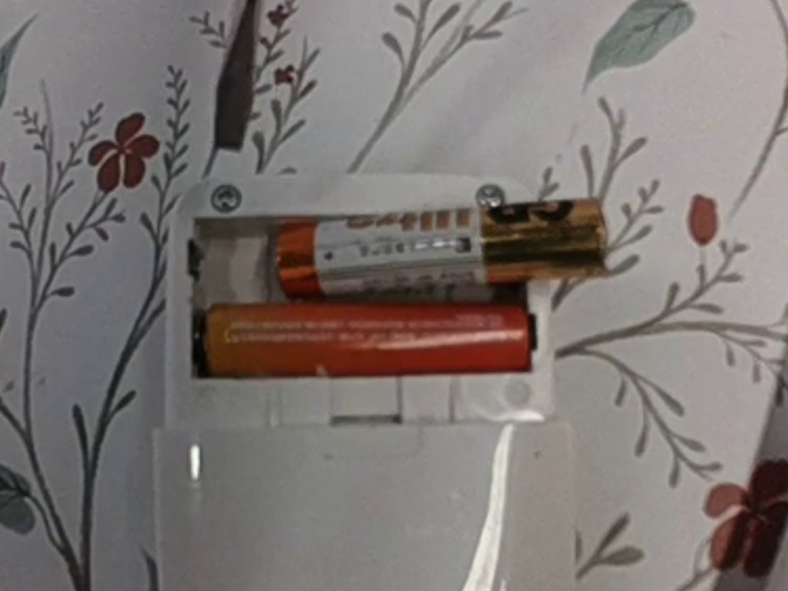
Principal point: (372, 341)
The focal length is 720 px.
Query: Compute the position of the orange battery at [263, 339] relative to the camera in centimetres. Axis convention: x right, y down, z forward.
Result: (-1.4, 0.0, 9.1)
Query: How is the white casing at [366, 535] positioned relative to the camera? Give its x, y, z in centimetres, where the axes are x right, y down, z forward.
Result: (-0.1, 2.4, 8.6)
